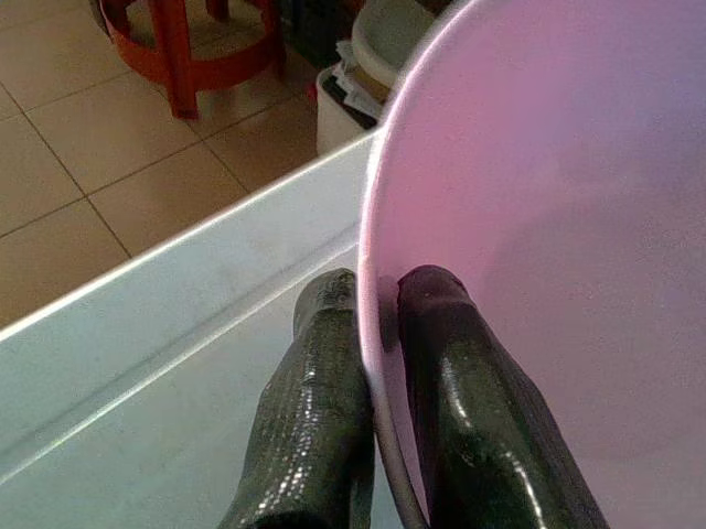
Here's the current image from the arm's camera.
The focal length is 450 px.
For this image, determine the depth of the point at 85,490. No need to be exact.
About 10 cm
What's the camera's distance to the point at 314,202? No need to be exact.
About 14 cm
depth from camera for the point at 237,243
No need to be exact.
About 13 cm
